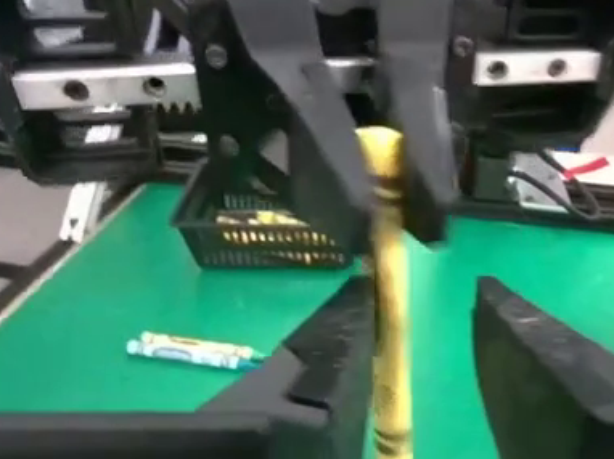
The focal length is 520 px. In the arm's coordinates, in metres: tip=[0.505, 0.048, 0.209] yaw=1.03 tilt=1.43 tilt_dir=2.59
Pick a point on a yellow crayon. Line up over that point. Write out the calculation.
Yellow crayon: pixel (380, 158)
Spot straight below the gripper: (433, 306)
Gap right in the image ≈ -0.012 m
Gap up in the image ≈ 0.007 m
Image right, in the arm's axes = (cos(yaw), sin(yaw)) = (cos(1.03), sin(1.03)) = (0.515, 0.857)
Image up, in the arm's axes = (-sin(yaw), cos(yaw)) = (-0.857, 0.515)
Move = gap right × image right + gap up × image up = -0.012 × (0.515, 0.857) + 0.007 × (-0.857, 0.515) = (-0.012, -0.007) m
New position = tip + move = (0.505, 0.048) + (-0.012, -0.007) = (0.493, 0.041) m
Length of the move = √((-0.012)² + (-0.007)²) = 0.014 m
Lined up to begin with (within 0.02 m)? 0.014 < 0.02, so yes
